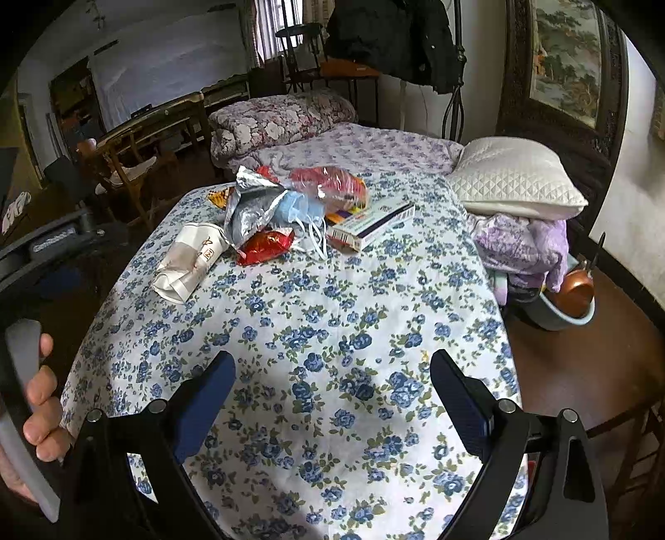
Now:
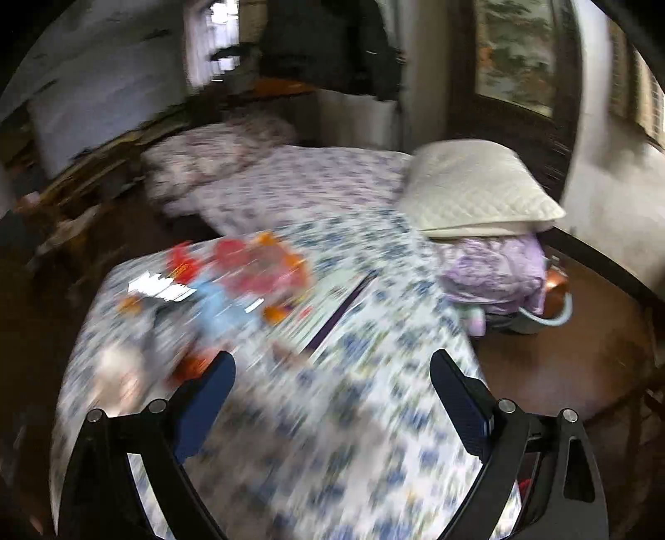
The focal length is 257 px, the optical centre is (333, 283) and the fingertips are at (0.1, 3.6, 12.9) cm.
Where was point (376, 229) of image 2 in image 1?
[422, 183]
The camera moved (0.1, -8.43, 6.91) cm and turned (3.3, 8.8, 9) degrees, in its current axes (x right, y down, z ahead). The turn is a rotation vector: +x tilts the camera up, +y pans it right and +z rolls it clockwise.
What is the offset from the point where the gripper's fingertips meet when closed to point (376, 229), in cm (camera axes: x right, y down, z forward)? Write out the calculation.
Match in image 1: (422, 183)
Lens distortion: too large to triangulate
Depth: about 33.0 cm
Right of the camera: about 5.6 cm
Down from the camera: about -7.1 cm
From the fingertips = (right, down, depth) - fingertips = (5.6, -7.1, 33.0) - (0.1, 3.6, 12.9) = (5.5, -10.7, 20.1) cm
Between the fingers? no
